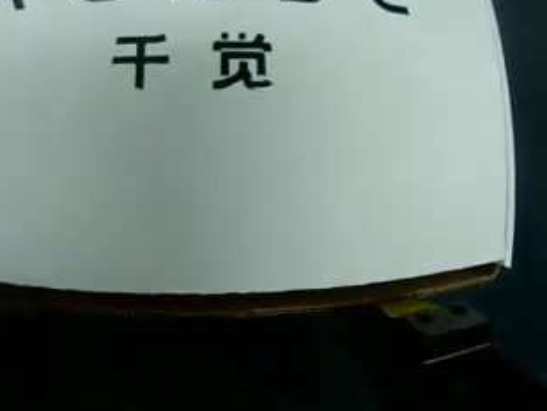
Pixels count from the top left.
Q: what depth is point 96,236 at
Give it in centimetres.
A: 8.3
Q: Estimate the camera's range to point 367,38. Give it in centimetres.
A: 9.6
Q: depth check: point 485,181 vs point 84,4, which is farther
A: point 485,181
